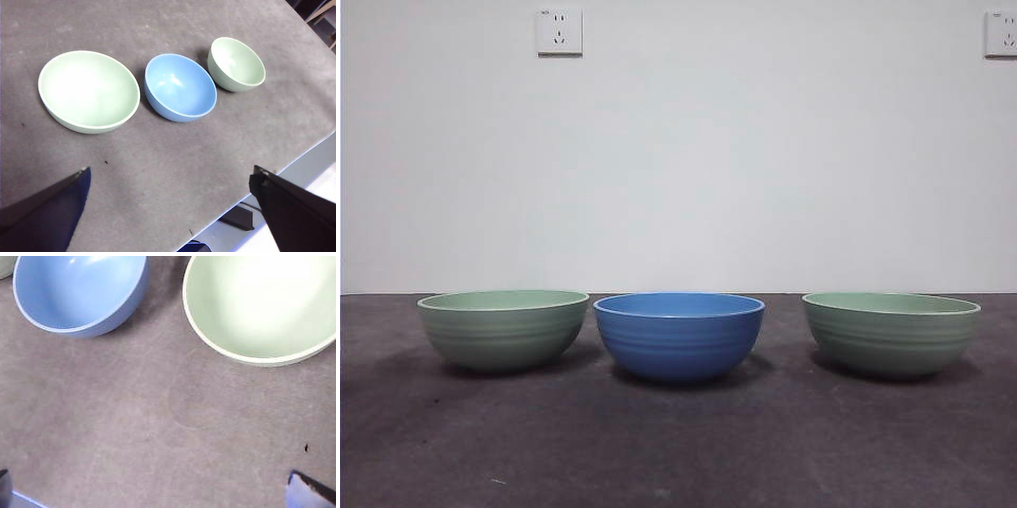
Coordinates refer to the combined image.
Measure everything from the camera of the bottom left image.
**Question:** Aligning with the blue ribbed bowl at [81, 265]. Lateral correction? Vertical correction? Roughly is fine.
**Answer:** left by 3 in and up by 2 in

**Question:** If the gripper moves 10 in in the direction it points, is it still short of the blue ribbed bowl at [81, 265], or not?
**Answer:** yes

